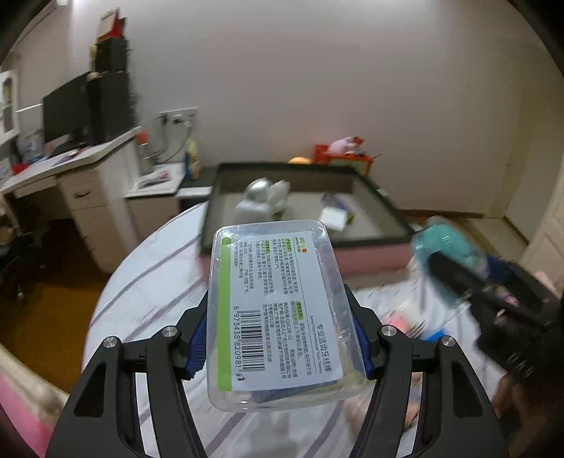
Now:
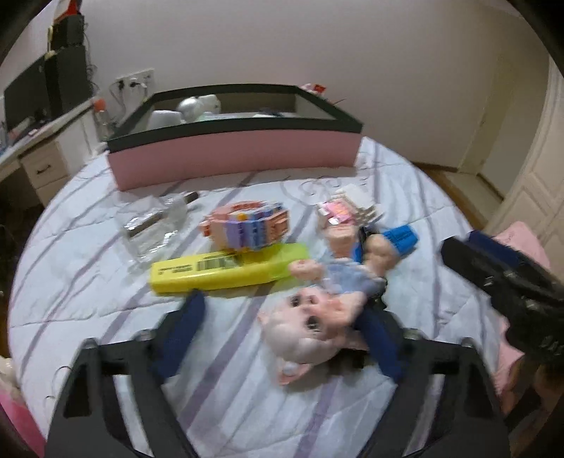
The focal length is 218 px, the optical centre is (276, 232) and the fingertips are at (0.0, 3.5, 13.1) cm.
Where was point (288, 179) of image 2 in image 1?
[359, 289]
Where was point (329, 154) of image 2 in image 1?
[389, 264]
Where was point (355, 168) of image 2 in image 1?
[407, 271]
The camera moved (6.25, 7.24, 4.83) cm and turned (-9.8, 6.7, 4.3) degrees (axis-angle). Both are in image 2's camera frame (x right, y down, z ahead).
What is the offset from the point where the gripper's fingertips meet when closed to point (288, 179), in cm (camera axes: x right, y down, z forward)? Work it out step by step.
Match in image 1: (359, 289)
Lens distortion: too large to triangulate
Depth by eye: about 21.4 cm
Right of the camera = (x - centre x) * depth / focal length = (288 - 276) * 21.4 / 218 = 1.2 cm
Down from the camera = (y - centre y) * depth / focal length = (179 - 232) * 21.4 / 218 = -5.2 cm
Offset = (right, down, depth) - fingertips = (1.2, -5.2, 21.4) - (0.0, 3.5, 13.1) = (1.2, -8.7, 8.3) cm
Between the fingers? no
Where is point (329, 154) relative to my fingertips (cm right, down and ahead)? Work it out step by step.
Match in image 1: (389, 264)
Lens distortion: too large to triangulate
Depth by eye: about 23.2 cm
Right of the camera: about 6.1 cm
Down from the camera: about -8.8 cm
Offset = (right, down, depth) - fingertips = (6.1, -8.8, 23.2) - (0.0, 3.5, 13.1) = (6.1, -12.3, 10.1) cm
Between the fingers? no
